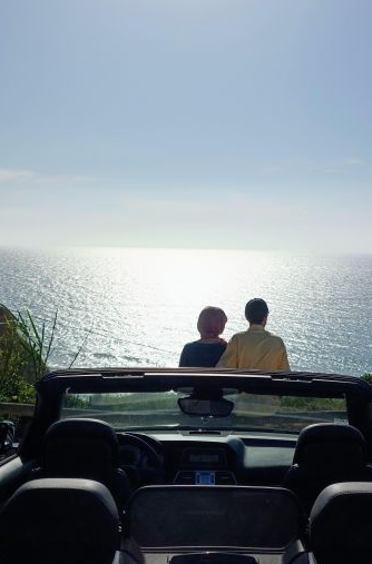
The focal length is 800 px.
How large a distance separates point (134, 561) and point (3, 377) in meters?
8.48

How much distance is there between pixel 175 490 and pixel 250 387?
0.84 meters

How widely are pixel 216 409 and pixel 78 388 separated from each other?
2.07 feet

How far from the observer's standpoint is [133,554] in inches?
92.7

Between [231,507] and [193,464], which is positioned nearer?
[231,507]

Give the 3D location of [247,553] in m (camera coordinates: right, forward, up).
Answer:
(0.19, 2.40, -0.82)

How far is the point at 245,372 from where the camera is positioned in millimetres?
3315

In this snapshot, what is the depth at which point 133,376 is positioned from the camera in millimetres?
3263

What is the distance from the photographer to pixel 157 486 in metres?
2.50

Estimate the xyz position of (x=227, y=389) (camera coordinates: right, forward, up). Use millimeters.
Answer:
(173, 3299, -447)

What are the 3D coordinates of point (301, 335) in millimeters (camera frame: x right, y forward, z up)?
(10748, 74267, -4996)

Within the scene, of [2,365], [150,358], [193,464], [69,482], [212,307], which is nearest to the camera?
[69,482]

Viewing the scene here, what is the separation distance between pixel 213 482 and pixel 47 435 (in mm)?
1052

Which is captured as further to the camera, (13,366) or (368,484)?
(13,366)

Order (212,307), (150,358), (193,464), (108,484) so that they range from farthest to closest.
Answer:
(150,358)
(212,307)
(193,464)
(108,484)

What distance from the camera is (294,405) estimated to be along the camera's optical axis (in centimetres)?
394

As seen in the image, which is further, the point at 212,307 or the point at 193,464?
the point at 212,307

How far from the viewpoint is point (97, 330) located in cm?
7294

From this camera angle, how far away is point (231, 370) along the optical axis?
10.9ft

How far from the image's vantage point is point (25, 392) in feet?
34.6

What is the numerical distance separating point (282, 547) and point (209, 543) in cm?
22

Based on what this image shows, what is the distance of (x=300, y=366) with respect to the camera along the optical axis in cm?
5697

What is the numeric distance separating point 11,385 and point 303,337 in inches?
2508
